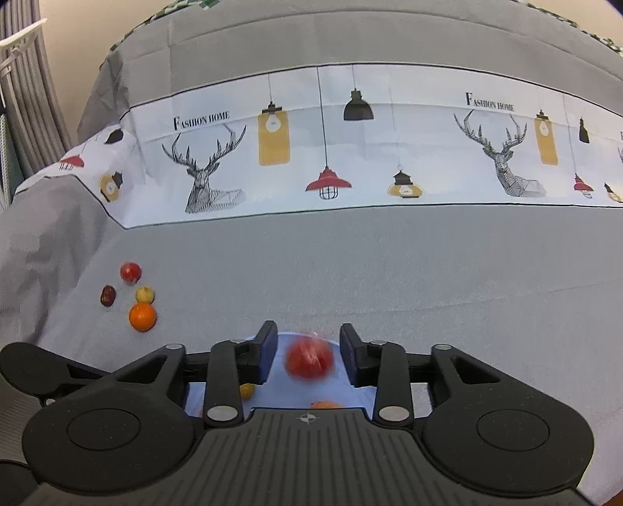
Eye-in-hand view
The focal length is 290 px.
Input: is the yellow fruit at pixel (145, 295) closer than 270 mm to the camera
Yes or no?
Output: no
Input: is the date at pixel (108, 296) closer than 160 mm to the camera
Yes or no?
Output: no
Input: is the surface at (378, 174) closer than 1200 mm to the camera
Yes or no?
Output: yes
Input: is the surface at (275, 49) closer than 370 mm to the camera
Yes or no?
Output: no
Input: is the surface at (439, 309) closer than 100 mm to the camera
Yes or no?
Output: no
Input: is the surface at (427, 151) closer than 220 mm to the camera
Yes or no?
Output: no
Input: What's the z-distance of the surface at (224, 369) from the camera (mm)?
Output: 81
